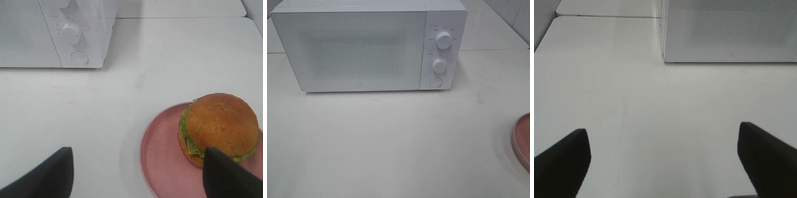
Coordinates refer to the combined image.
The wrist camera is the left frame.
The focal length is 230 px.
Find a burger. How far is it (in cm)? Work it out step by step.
Position in the image: (220, 128)
Edges: (178, 134), (258, 124)
Apparent size = sqrt((258 - 178)^2 + (134 - 124)^2) = 81 px
Real size ≈ 11.4 cm
Depth = focal length * real size / apparent size = 230 * 11.4 / 81 = 32.4 cm
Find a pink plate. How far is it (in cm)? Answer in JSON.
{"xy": [162, 158], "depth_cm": 37.6}
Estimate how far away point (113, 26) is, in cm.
64.2
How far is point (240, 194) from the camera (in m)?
0.09
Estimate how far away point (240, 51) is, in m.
0.57
